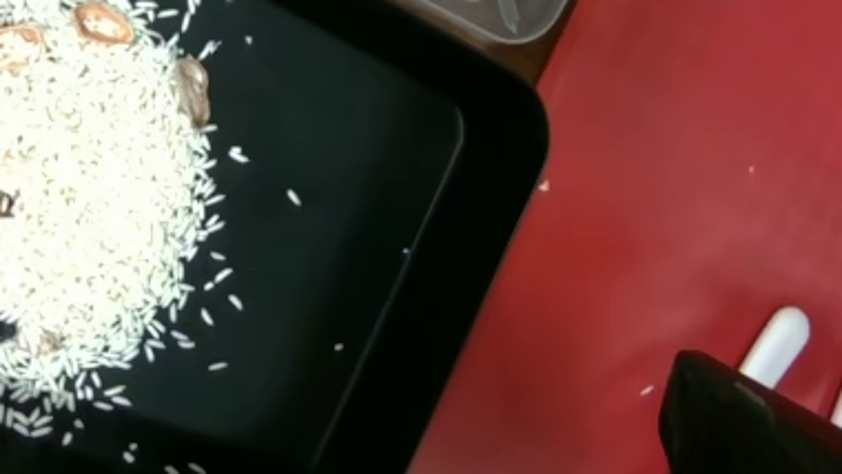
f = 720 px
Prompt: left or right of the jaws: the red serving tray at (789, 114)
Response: right

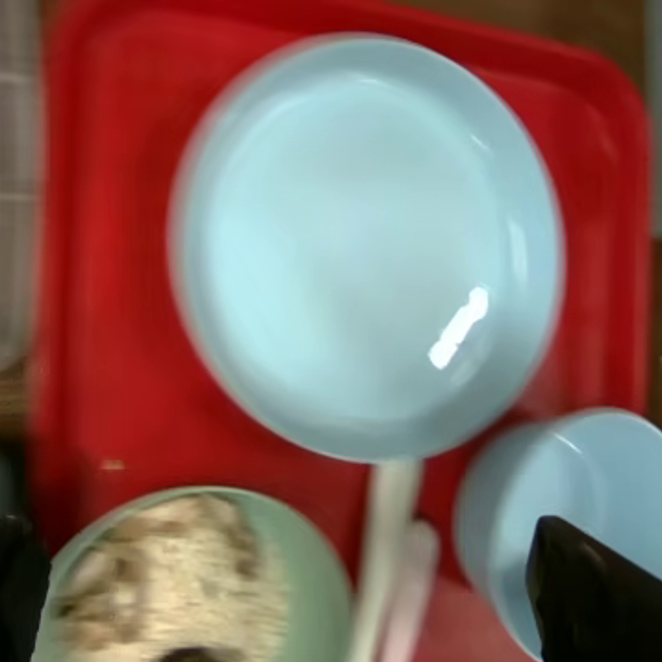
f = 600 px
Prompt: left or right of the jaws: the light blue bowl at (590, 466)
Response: right

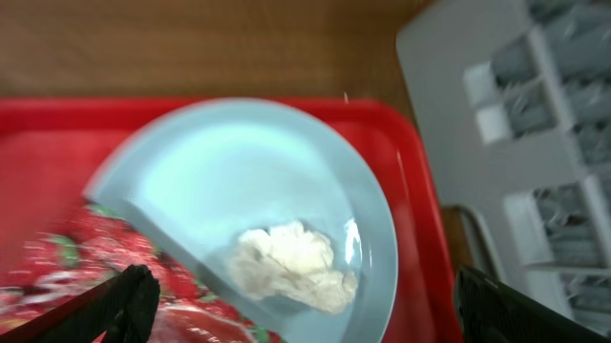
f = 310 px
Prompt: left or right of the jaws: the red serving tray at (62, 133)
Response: left

